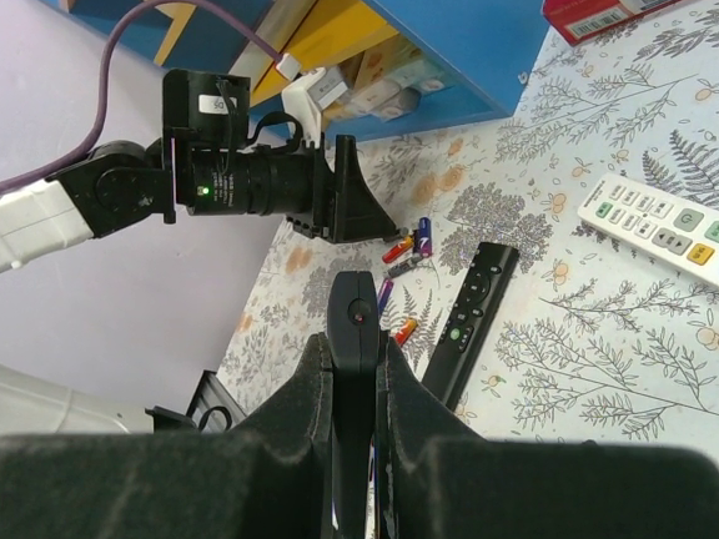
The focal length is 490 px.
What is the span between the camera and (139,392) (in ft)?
2.62

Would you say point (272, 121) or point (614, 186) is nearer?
point (614, 186)

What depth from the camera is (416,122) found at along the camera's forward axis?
0.57m

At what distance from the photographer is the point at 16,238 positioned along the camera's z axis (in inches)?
14.75

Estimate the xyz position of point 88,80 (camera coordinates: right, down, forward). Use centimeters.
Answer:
(-39.5, -27.5, 71.8)

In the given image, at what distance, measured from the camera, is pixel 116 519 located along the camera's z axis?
3.1 cm

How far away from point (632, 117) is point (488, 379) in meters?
0.21

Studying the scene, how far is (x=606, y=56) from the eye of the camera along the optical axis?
388mm

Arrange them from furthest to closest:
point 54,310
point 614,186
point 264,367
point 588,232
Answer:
1. point 54,310
2. point 264,367
3. point 588,232
4. point 614,186

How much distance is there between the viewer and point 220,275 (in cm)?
84.2

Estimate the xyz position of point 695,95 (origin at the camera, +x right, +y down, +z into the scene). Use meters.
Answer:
(0.216, -0.112, 0.313)

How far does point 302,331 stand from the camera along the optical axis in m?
0.63

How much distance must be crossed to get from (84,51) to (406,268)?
1.928 feet

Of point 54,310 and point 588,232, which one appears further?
point 54,310

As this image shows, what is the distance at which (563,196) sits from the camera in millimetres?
368

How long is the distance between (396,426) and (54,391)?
1.618 feet

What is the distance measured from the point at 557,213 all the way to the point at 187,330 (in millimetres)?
650

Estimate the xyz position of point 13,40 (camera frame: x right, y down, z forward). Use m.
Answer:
(-0.470, -0.311, 0.672)

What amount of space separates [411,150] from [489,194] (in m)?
0.17

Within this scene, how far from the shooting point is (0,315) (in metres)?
0.69

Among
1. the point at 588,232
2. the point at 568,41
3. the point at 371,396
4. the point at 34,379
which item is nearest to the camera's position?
the point at 371,396

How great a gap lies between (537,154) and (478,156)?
0.238 ft

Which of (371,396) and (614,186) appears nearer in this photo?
(371,396)
